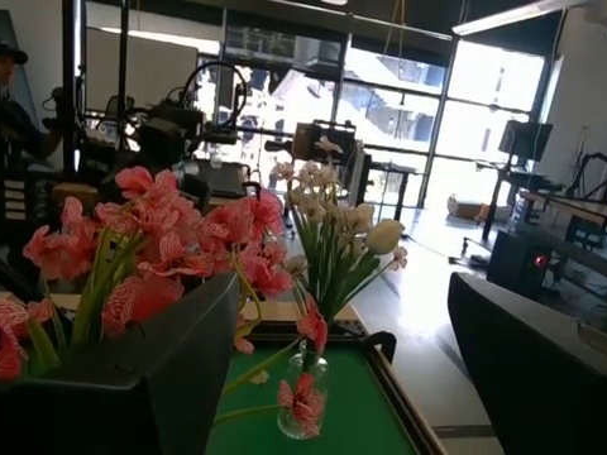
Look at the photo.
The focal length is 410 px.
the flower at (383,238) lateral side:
Right.
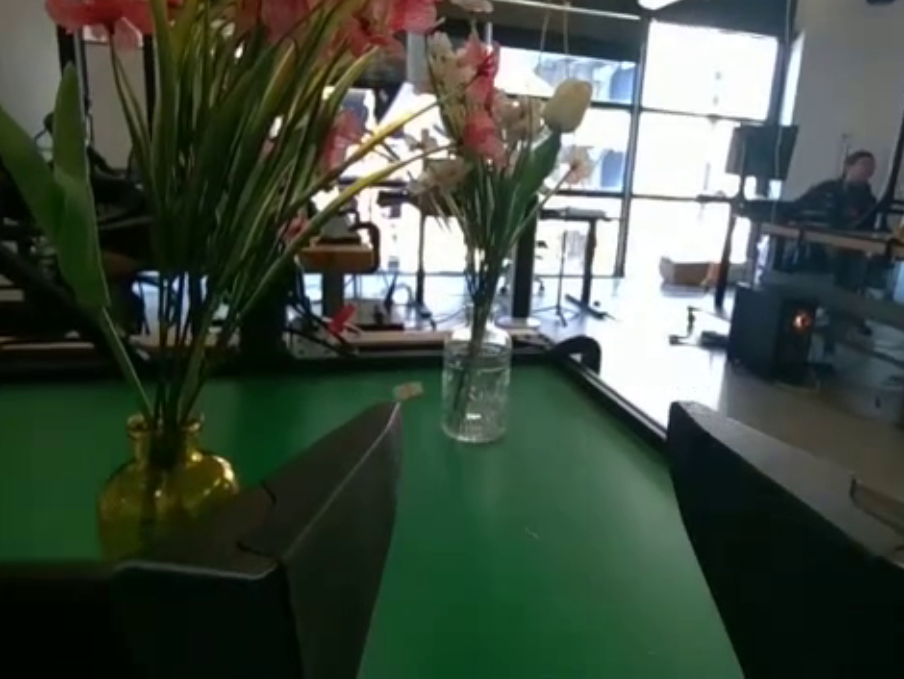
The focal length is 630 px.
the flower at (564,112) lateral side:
Right.
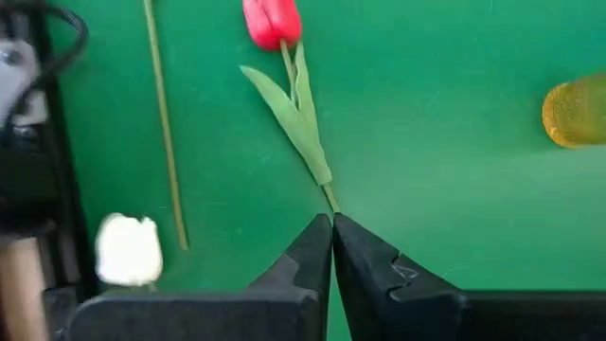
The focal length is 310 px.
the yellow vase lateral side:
Right.
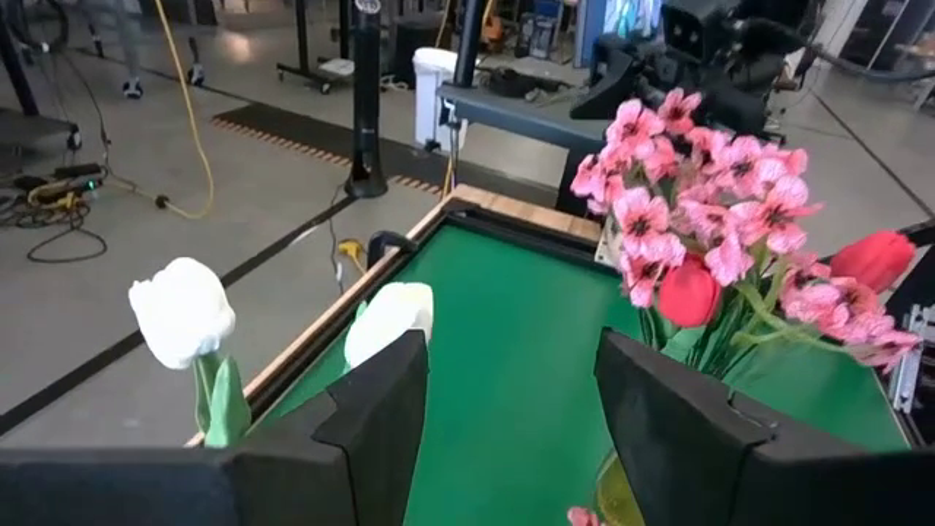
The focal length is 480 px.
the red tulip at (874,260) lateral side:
Right.
